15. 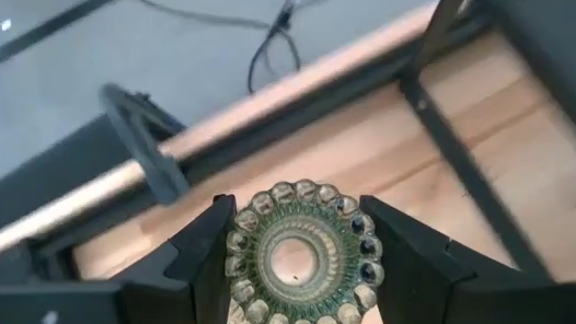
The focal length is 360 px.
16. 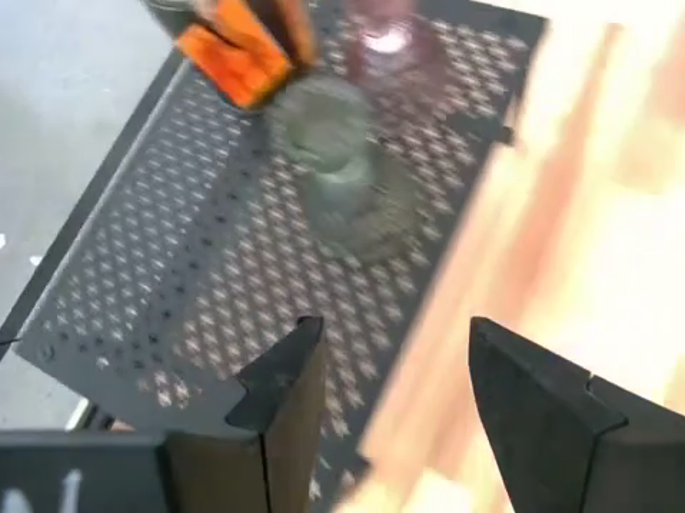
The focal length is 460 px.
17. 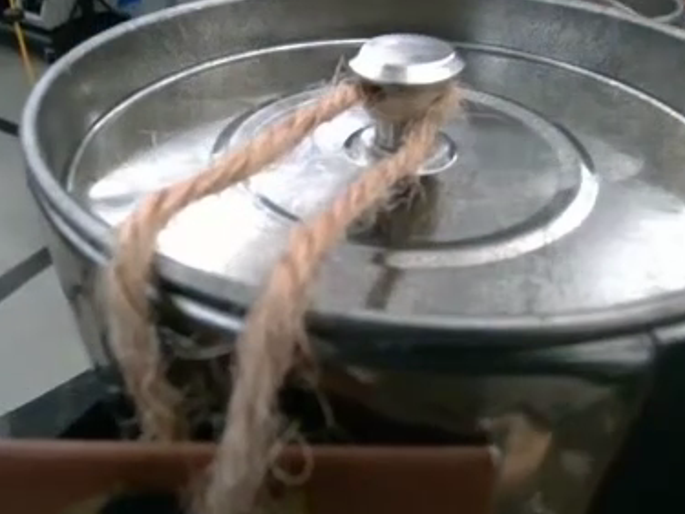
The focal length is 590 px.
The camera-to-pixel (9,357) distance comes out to one hundred thirty-four centimetres.
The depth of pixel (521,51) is fourteen centimetres.
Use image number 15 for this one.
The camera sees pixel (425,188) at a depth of twenty-four centimetres.
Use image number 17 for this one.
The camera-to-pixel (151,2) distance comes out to two hundred eighty-seven centimetres.
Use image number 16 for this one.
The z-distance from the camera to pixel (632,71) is thirty-nine centimetres.
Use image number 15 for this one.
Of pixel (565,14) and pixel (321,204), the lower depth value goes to pixel (321,204).
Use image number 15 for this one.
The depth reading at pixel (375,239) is nine centimetres.
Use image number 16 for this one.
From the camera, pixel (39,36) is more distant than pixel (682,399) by one hundred forty-nine centimetres.
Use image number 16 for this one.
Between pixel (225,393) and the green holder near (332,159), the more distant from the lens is the green holder near (332,159).
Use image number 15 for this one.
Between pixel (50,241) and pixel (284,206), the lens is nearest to pixel (284,206).
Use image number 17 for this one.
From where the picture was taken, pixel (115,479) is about six centimetres away.
